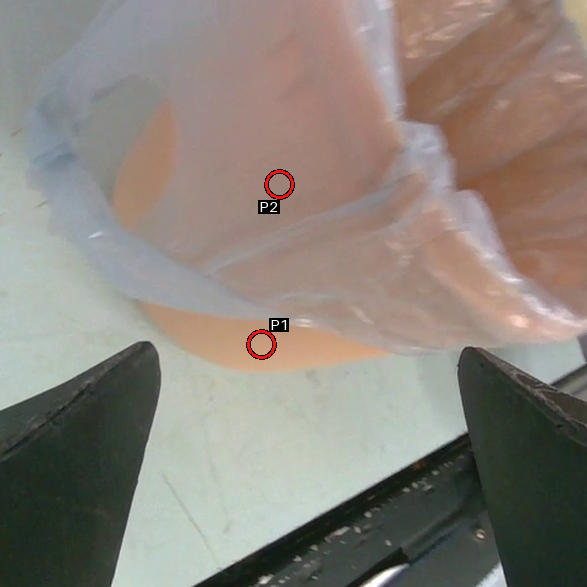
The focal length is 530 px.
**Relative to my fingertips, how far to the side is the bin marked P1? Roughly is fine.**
left: 34 mm

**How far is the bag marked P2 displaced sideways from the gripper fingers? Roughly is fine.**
left: 9 mm

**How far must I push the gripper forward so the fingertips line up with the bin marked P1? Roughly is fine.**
~131 mm

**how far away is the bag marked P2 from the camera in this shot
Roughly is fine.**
~187 mm

